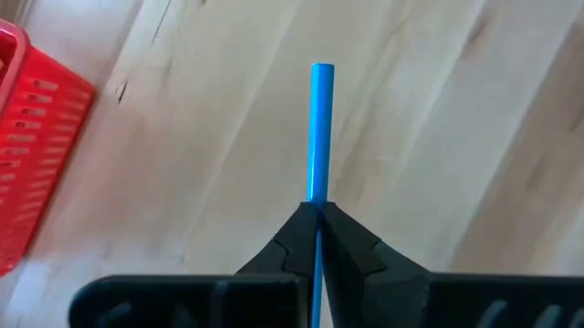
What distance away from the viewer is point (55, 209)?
0.595 ft

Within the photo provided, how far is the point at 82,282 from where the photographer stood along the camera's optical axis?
0.180 metres

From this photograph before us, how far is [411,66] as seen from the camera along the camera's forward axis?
159 millimetres

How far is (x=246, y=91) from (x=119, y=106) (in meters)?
0.079

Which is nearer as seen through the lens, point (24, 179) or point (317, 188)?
point (317, 188)

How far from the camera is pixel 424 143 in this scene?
0.158 m

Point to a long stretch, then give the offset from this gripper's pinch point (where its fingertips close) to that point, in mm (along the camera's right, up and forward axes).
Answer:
(318, 186), offset (-2, 12, -11)

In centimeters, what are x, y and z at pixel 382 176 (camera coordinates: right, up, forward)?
(4.8, -0.5, 16.0)

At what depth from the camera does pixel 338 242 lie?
0.075 metres

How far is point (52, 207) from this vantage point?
0.182m

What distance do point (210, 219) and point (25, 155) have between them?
0.097 metres

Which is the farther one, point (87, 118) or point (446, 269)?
point (87, 118)

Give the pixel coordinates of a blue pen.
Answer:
(318, 137)

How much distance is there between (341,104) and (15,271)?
0.226 m

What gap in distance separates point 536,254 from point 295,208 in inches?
5.03

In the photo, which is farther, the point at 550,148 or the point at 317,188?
the point at 550,148

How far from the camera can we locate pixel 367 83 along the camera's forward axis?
161 mm

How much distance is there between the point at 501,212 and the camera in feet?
0.504

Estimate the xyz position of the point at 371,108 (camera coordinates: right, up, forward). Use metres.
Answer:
(0.042, 0.031, 0.161)
